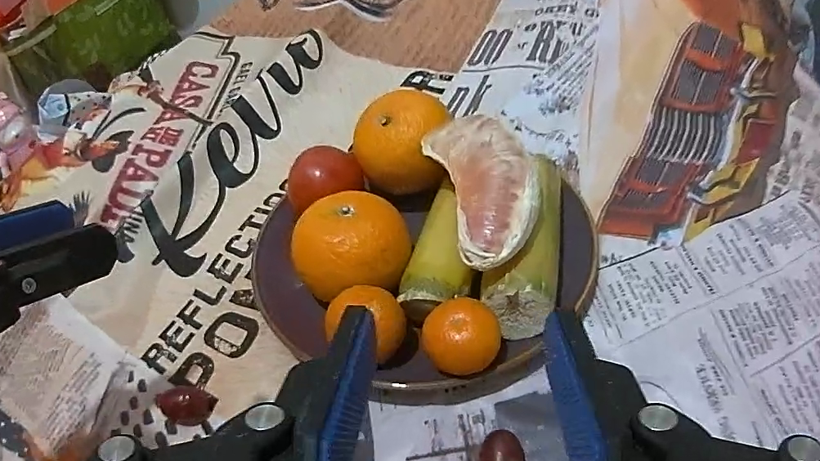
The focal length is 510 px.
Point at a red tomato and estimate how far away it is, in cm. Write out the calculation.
Pixel: (324, 177)
Edge pixels: (287, 188), (357, 161)
Size in the image = √((357 - 287)² + (188 - 161)²) = 75 px
Physical size ≈ 4.6 cm
Distance = focal length × physical size / size in the image = 510 × 4.6 / 75 = 31.3 cm
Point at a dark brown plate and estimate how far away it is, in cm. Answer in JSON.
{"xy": [576, 248], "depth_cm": 27.0}
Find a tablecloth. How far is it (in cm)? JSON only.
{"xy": [756, 279], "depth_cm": 24.1}
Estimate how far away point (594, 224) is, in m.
0.281
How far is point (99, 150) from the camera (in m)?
0.377
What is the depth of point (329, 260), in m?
0.241
